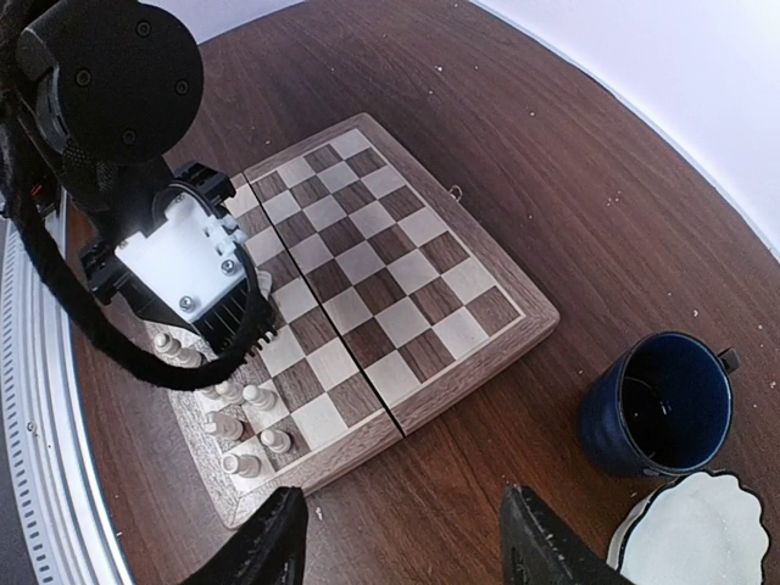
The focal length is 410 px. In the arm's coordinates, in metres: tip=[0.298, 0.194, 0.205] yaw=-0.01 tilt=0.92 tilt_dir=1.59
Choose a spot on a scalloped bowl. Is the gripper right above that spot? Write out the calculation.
Scalloped bowl: at (695, 533)
Spot straight below the gripper: (415, 504)
Offset right in the image ≈ 0.194 m
Offset up in the image ≈ -0.049 m
Image right, in the arm's axes = (cos(yaw), sin(yaw)) = (cos(-0.01), sin(-0.01)) = (1.000, -0.010)
Image up, in the arm's axes = (-sin(yaw), cos(yaw)) = (0.010, 1.000)
Move = offset right · image right + offset up · image up = 0.194 · (1.000, -0.010) + (-0.049) · (0.010, 1.000) = (0.194, -0.051) m
New position = tip + move = (0.298, 0.194) + (0.194, -0.051) = (0.492, 0.143) m
Distance to move = √(0.194² + (-0.051)²) = 0.201 m
Lined up (within 0.02 m)? 0.201 ≥ 0.02, so no
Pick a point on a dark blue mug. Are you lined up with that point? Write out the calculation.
Dark blue mug: at (656, 413)
Spot straight below the gripper: (415, 504)
Offset right in the image ≈ 0.186 m
Offset up in the image ≈ 0.046 m
Image right, in the arm's axes = (cos(yaw), sin(yaw)) = (cos(-0.01), sin(-0.01)) = (1.000, -0.010)
Image up, in the arm's axes = (-sin(yaw), cos(yaw)) = (0.010, 1.000)
Move = offset right · image right + offset up · image up = 0.186 · (1.000, -0.010) + 0.046 · (0.010, 1.000) = (0.186, 0.044) m
New position = tip + move = (0.298, 0.194) + (0.186, 0.044) = (0.484, 0.238) m
Distance to move = √(0.186² + 0.044²) = 0.191 m
Lined up (within 0.02 m)? 0.191 ≥ 0.02, so no
